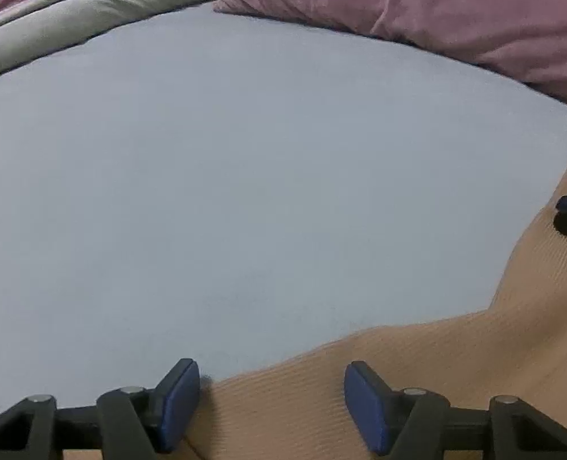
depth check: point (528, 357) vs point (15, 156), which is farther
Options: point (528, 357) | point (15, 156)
point (15, 156)
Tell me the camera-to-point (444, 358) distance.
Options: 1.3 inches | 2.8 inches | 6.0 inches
6.0 inches
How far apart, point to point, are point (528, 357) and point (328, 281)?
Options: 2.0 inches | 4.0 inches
4.0 inches
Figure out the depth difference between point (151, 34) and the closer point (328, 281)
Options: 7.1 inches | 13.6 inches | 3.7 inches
13.6 inches
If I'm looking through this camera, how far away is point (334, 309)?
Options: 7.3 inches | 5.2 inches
7.3 inches
